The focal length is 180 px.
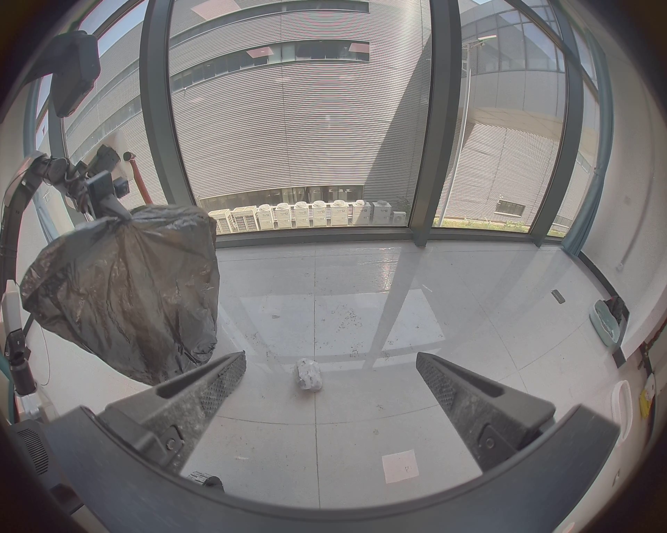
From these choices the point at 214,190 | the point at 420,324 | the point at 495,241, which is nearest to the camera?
the point at 420,324

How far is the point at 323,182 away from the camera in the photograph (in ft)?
3.23

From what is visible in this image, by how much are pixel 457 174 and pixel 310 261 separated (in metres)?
1.10

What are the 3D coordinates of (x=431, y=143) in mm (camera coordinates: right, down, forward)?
(532, -663, 774)

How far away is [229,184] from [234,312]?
74.8 centimetres

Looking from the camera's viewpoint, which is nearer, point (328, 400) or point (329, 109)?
point (328, 400)

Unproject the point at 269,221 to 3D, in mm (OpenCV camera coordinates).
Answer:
(-402, -296, 1111)

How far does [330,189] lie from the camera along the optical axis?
1.01 metres

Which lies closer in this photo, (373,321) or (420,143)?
(373,321)

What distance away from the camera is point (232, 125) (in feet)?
2.39

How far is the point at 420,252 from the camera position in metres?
1.05

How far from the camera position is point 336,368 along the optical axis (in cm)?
55.8

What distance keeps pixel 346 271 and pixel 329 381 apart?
1.762 feet

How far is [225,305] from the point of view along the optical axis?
74.8 cm

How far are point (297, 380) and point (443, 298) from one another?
0.72 metres

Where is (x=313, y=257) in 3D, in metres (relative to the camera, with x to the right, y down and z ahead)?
(-0.103, -0.055, 1.011)

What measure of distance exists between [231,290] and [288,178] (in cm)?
68.2

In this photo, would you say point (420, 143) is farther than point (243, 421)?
Yes

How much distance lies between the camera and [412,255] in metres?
1.02

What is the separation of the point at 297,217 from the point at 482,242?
141.7cm

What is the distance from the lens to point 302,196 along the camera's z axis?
1027 mm

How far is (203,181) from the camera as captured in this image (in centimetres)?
89.5

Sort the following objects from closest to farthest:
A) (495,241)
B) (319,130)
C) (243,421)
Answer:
1. (243,421)
2. (319,130)
3. (495,241)
